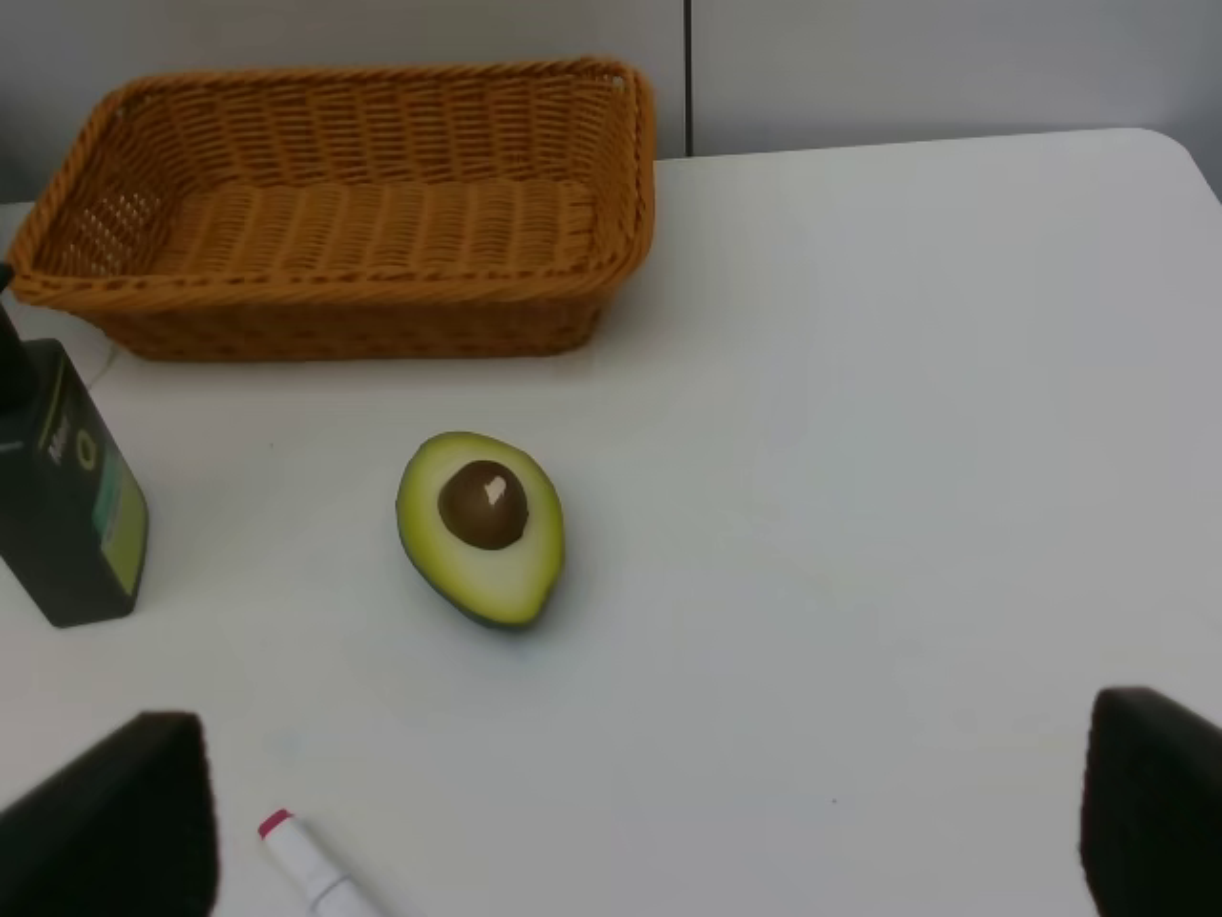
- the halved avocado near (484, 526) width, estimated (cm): 7.3
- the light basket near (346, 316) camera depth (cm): 53.1
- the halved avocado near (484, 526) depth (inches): 17.3
